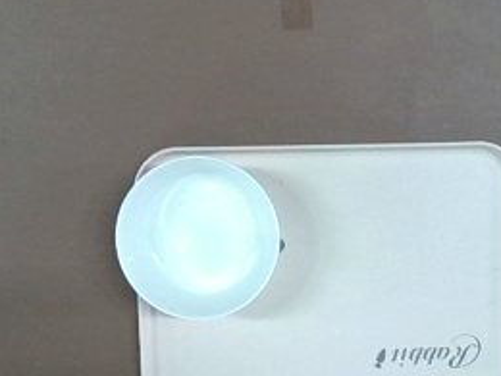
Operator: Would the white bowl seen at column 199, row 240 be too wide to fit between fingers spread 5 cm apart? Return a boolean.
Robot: True
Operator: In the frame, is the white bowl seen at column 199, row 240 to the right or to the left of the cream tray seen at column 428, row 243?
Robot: Left
